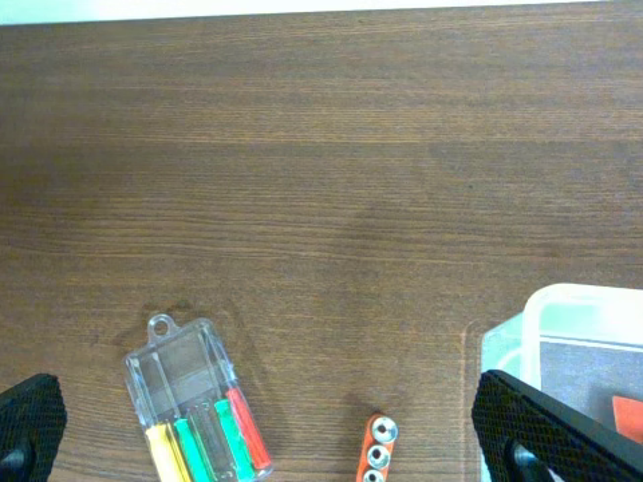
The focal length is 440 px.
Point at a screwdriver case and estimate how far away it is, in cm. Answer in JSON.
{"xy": [206, 446], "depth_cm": 29.6}
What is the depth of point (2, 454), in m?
0.07
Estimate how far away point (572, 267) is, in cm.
31.9
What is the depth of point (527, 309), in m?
0.21
